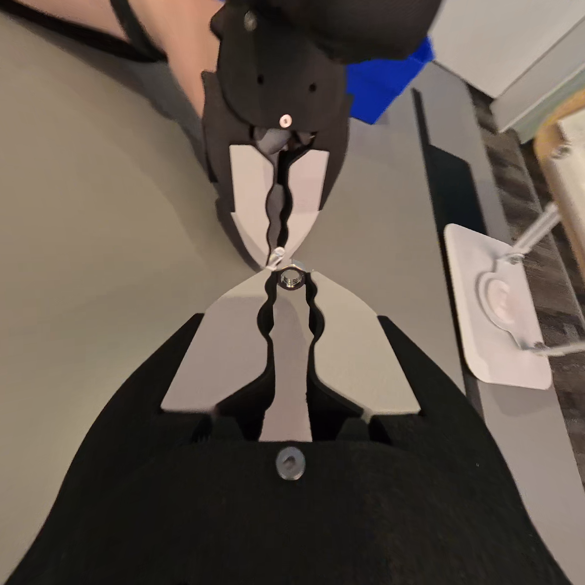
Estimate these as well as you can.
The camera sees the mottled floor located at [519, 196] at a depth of 2.197 meters.
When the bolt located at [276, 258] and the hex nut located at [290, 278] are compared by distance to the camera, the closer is the hex nut.
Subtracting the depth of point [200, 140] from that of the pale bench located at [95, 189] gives -0.054 meters.
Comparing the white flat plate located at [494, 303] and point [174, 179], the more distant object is the white flat plate located at [494, 303].
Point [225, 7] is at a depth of 0.112 meters.
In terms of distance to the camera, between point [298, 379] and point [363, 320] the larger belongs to point [298, 379].
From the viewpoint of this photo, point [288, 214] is 0.183 meters away.
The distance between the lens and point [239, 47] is 0.119 meters.
